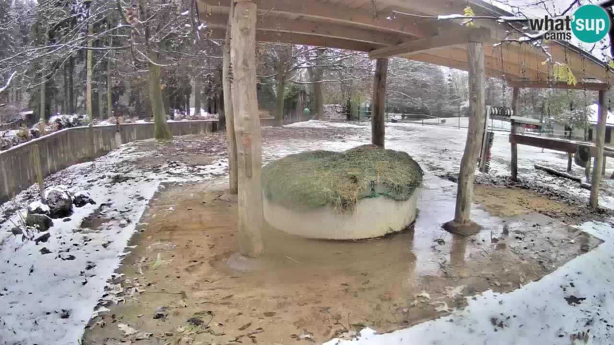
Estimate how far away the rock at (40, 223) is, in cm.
594.1
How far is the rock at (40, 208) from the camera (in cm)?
629.3
